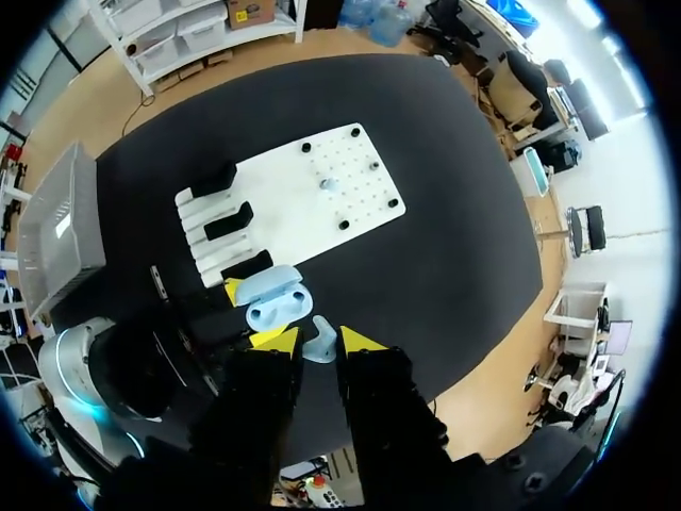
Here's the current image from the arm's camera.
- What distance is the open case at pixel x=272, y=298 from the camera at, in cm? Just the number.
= 15.1
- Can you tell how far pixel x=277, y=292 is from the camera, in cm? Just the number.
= 15.0
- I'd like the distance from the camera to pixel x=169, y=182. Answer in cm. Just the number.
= 26.3
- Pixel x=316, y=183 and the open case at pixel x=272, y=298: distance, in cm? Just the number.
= 18.8
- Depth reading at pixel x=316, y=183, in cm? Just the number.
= 29.2
